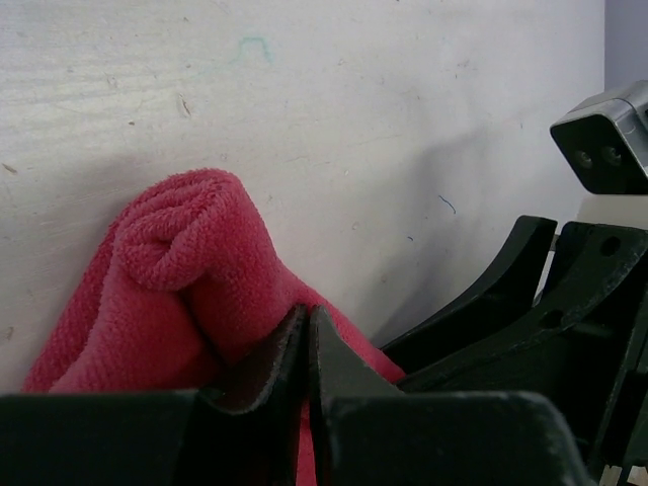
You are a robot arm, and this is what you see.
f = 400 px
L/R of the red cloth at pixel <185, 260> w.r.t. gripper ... Left
